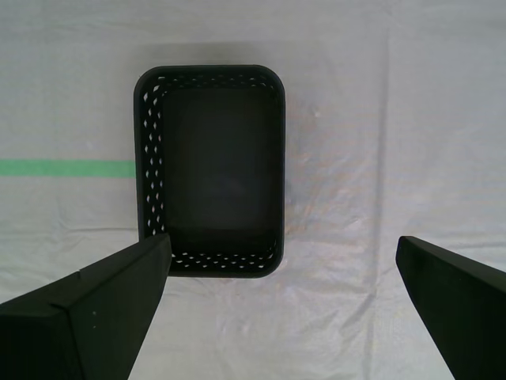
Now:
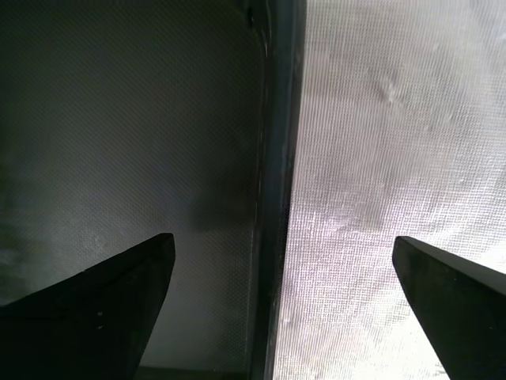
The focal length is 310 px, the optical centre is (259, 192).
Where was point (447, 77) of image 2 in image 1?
[333, 107]
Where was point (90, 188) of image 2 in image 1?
[216, 152]
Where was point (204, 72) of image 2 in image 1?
[256, 111]
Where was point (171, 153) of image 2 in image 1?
[245, 138]
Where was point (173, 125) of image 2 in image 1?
[246, 128]
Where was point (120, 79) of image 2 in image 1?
[229, 114]
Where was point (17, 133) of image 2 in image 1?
[192, 134]
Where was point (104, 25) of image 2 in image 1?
[225, 99]
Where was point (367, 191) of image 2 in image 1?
[313, 146]
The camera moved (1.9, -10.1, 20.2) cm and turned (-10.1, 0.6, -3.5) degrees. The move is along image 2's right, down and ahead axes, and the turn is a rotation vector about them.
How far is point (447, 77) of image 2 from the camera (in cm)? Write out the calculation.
In image 1: (333, 107)
Lens distortion: small
Corrected for the turn = (333, 107) rotated by (10.1, -0.6, 3.5) degrees = (341, 50)
Disparity in x = 341 - 447 = -106 px
Pixels from centre = 341 - 259 = 82 px
Depth = (focal length * move right - pixels from centre * move ahead) / disparity = (310 * 1.9 - 82 * 20.2) / (-106) = (589 - 1656.4) / (-106) = -1067.4 / (-106) = 10.1 cm
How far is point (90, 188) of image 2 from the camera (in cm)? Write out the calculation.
In image 1: (216, 152)
Lens distortion: small
Corrected for the turn = (216, 152) rotated by (10.1, -0.6, 3.5) degrees = (215, 92)
Disparity in x = 215 - 90 = 125 px
Pixels from centre = 215 - 259 = -44 px
Depth = (focal length * move right - pixels from centre * move ahead) / disparity = (310 * 1.9 - (-44) * 20.2) / 125 = (589 - (-888.8)) / 125 = 1477.8 / 125 = 11.8 cm
